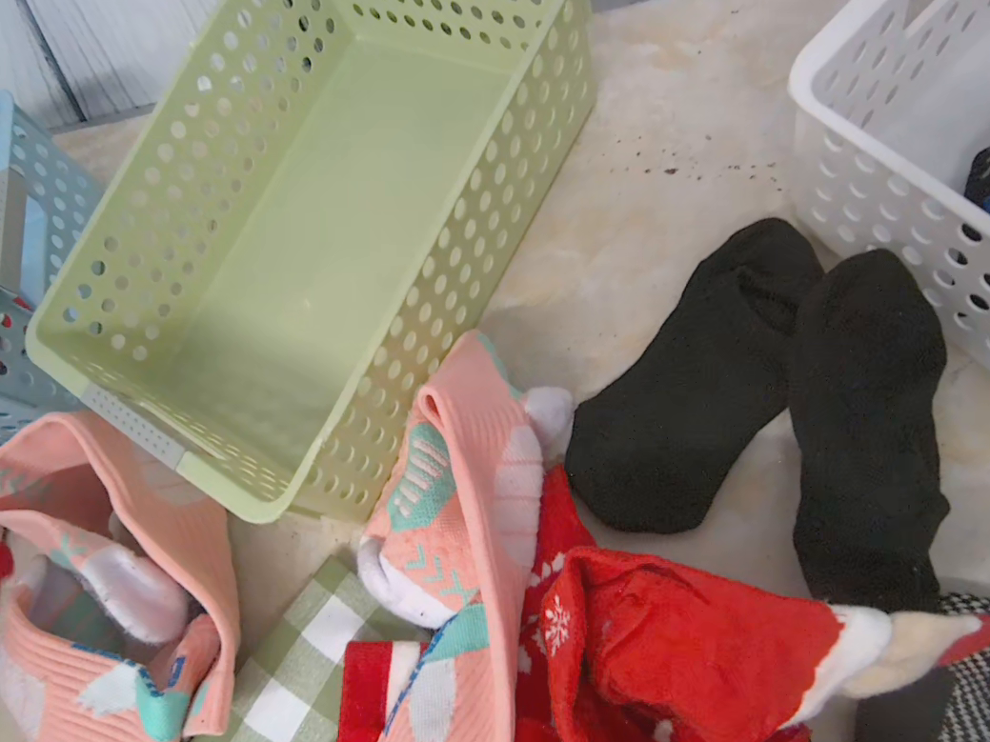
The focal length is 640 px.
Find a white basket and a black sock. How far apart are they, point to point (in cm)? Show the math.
White basket: at (906, 90), depth ≈ 29.4 cm
Black sock: at (665, 431), depth ≈ 29.8 cm
Gap across the image ≈ 18.2 cm
Depth gap = 29.8 - 29.4 = 0.4 cm
Straight-line distance = √(gap across the image² + depth gap²) = √(18.2² + 0.4²) = 18.2 cm
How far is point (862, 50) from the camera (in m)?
0.25
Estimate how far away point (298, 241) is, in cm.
40.6
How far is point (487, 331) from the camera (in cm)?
35.2
